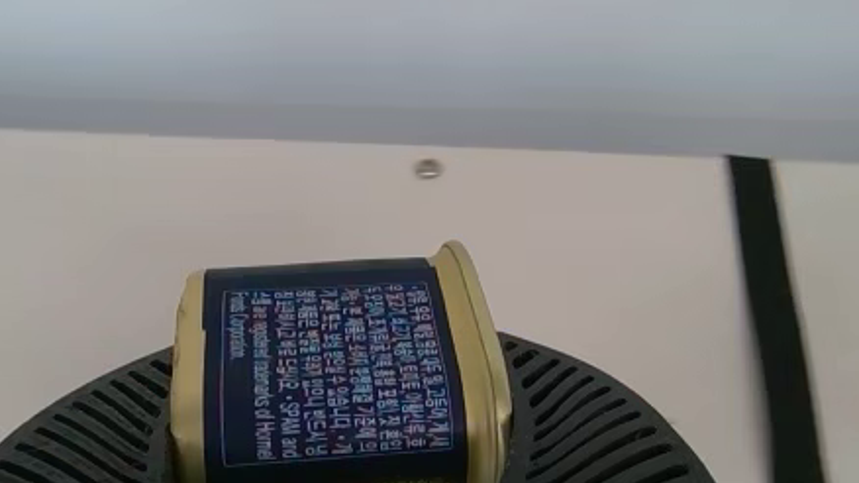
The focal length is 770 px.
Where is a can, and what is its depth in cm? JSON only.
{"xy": [342, 379], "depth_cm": 10.8}
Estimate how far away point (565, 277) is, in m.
0.39
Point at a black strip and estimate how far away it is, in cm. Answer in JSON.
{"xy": [787, 399], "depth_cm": 34.9}
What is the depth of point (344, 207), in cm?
42.7
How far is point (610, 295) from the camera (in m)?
0.39
